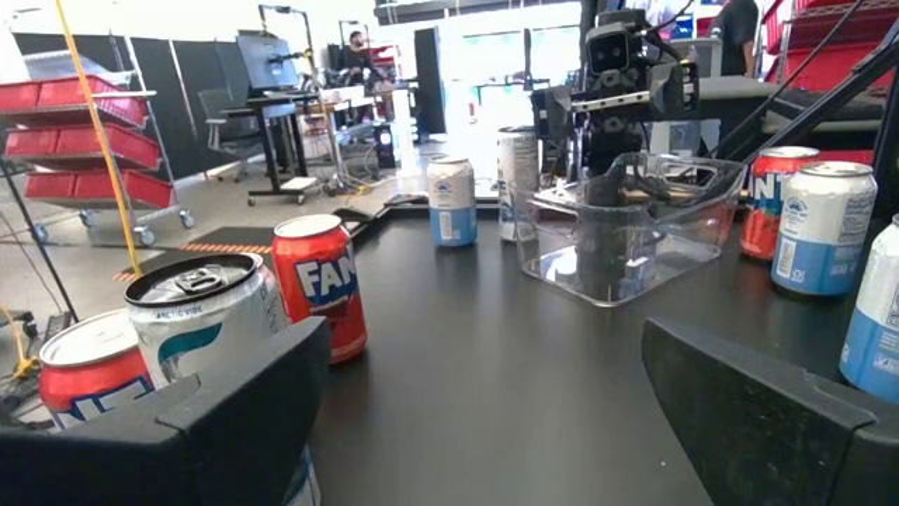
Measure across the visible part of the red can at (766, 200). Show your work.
Physical size ≈ 12.8 cm
Edges: (744, 252), (791, 146)
Size in the image = √((791 − 744)² + (252 − 146)²) = 116 px
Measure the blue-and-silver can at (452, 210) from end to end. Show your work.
Physical size ≈ 12.5 cm
Edges: (449, 156), (454, 245)
Size in the image = √((454 − 449)² + (245 − 156)²) = 89 px
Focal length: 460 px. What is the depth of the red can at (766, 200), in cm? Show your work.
Depth = focal length × physical size / size in the image = 460 × 12.8 / 116 = 50.8 cm
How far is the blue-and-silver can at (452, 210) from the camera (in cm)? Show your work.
Depth = focal length × physical size / size in the image = 460 × 12.5 / 89 = 64.6 cm
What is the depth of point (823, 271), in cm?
43.7
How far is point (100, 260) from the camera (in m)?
3.184
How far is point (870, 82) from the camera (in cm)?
58.7
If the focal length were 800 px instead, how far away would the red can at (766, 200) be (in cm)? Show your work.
Depth = focal length × physical size / size in the image = 800 × 12.8 / 116 = 88.3 cm
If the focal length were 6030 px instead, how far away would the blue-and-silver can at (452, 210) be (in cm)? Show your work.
Depth = focal length × physical size / size in the image = 6030 × 12.5 / 89 = 846.9 cm
